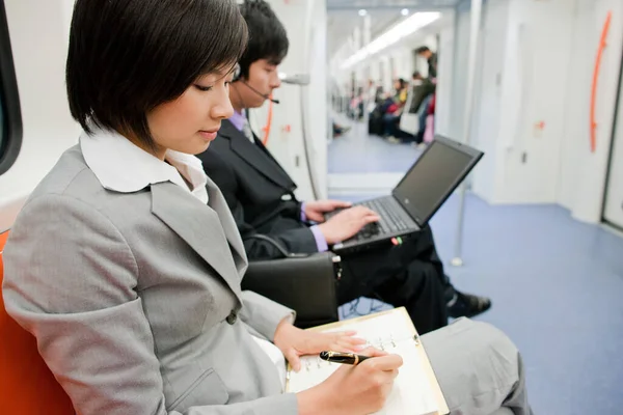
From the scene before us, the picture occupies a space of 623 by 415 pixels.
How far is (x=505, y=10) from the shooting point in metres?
3.77

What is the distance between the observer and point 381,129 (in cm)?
521

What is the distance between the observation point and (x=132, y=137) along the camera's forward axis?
2.21 feet

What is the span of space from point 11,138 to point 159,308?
3.10 ft

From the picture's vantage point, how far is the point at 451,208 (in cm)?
407

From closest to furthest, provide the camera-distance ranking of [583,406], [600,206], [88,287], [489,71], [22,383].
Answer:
[88,287] → [22,383] → [583,406] → [600,206] → [489,71]

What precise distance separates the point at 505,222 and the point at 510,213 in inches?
12.5

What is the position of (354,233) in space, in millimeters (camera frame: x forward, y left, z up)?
(1383, -136, -84)

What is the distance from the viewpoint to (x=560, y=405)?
1.58 m

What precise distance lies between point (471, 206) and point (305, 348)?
11.7ft

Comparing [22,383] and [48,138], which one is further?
[48,138]

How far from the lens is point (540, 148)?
402cm

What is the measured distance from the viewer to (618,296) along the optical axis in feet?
7.61

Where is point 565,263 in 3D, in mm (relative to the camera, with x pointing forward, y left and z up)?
(2742, -1594, -349)

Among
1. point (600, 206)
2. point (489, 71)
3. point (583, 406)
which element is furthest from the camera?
point (489, 71)

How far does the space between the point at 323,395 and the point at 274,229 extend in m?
0.79

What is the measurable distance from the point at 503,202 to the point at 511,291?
197 centimetres

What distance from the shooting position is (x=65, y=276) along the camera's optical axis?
0.53 meters

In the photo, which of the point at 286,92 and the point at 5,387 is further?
the point at 286,92

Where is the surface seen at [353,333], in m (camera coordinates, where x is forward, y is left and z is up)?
(0.96, -0.09, -0.28)

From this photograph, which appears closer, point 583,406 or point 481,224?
point 583,406

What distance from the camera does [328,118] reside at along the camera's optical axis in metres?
4.34

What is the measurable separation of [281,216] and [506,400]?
903 millimetres
